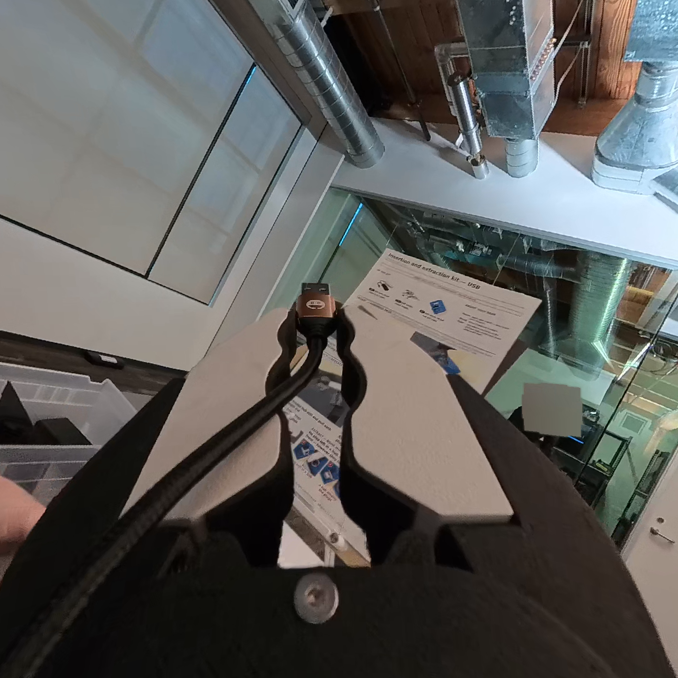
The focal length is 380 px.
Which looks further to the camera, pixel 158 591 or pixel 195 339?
pixel 195 339

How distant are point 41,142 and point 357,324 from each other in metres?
3.10

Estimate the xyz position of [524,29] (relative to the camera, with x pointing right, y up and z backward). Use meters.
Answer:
(0.847, 1.435, -1.787)

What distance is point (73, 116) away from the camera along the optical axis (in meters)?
2.33

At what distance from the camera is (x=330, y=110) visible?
3.03m

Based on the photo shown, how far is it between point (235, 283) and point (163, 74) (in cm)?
177.1

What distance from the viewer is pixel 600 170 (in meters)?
2.49

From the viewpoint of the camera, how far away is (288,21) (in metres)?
2.26

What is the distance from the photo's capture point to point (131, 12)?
235.7 centimetres

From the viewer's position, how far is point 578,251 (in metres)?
3.72

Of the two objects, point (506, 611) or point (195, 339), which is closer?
point (506, 611)

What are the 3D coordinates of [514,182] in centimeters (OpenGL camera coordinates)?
(130.5, 117.9, -291.2)

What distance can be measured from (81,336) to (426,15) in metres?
3.53

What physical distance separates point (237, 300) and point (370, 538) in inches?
154.15

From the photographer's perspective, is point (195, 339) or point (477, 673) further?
point (195, 339)

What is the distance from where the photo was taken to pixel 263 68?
3.11 m

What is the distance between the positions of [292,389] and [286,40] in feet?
10.31

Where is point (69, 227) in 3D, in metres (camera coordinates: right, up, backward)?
(-1.900, 0.781, -2.538)

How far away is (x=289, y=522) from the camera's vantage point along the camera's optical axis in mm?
808

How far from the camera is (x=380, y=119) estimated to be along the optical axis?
3.71 m

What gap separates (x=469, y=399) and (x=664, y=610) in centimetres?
426.1
